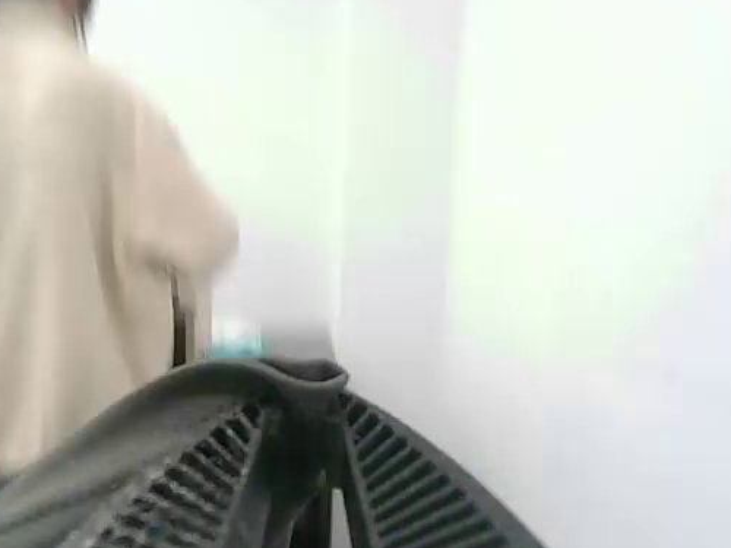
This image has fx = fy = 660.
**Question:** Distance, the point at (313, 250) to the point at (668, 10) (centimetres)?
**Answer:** Straight line: 87.1 centimetres.

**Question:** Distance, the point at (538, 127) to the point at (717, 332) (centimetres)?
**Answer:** Straight line: 39.3 centimetres.

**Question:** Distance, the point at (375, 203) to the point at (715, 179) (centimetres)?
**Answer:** Straight line: 69.6 centimetres.

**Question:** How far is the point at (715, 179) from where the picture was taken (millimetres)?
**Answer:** Around 648 millimetres.

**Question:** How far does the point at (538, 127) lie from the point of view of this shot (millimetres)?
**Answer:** Its depth is about 923 millimetres.

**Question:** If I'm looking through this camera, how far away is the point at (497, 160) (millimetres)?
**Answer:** 1012 millimetres.

